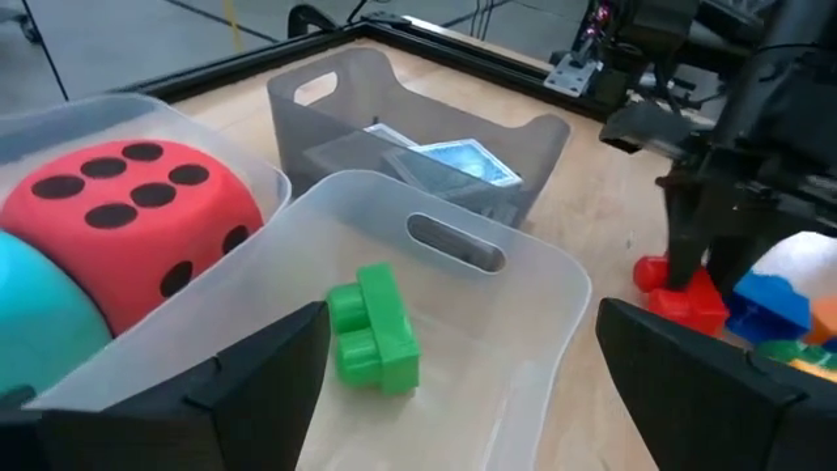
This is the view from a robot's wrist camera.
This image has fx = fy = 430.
**Question:** Which object has less sideways clearance from the picture's left border, the green brick at (374, 329) or the red die at (124, 216)?
**Answer:** The red die

**Question:** If the camera were centred on the green brick at (374, 329) and should pan to centre the red die at (124, 216), which pan direction would be an error, right or left?
**Answer:** Right

